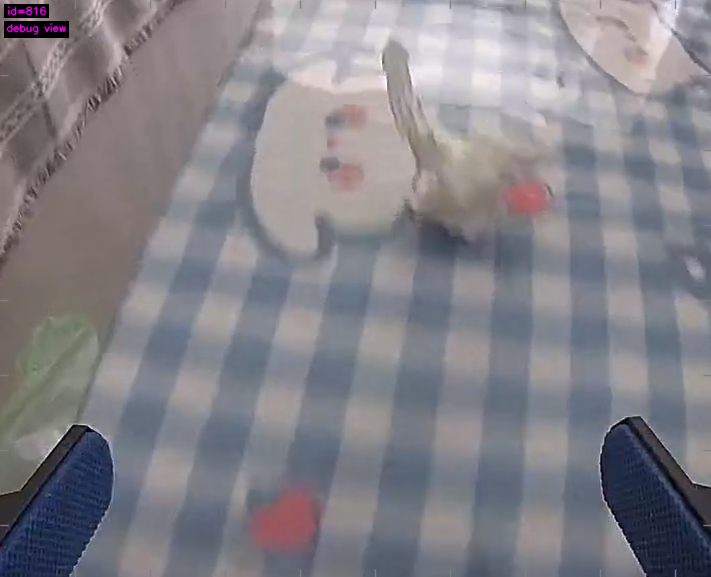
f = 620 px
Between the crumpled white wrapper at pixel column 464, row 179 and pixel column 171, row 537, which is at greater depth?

crumpled white wrapper at pixel column 464, row 179

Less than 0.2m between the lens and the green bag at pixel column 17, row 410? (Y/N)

N

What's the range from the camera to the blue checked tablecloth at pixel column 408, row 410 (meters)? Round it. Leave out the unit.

0.20

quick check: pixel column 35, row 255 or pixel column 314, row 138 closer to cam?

pixel column 314, row 138

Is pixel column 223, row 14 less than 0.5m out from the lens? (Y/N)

N

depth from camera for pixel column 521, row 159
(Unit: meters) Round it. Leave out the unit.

0.22

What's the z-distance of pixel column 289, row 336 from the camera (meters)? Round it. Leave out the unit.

0.21

